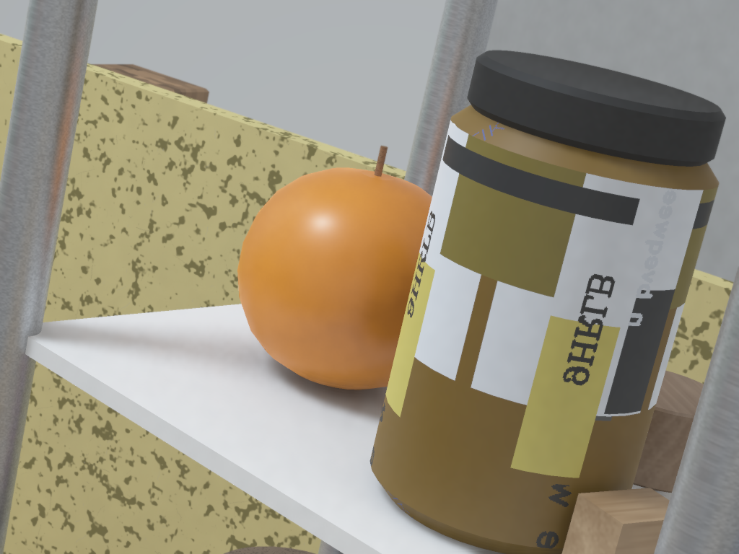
- less depth (the spot at pixel (524, 282) vs the spot at pixel (67, 66)): The spot at pixel (524, 282).
- further back: the spot at pixel (572, 42) or the jar at (544, 297): The spot at pixel (572, 42).
- the spot at pixel (545, 205) z distance from camera: 40.3 cm.
- the spot at pixel (77, 149) z-depth: 102.7 cm.
- depth of the spot at pixel (3, 343): 51.4 cm.
- depth reading for the spot at pixel (326, 273): 49.6 cm.
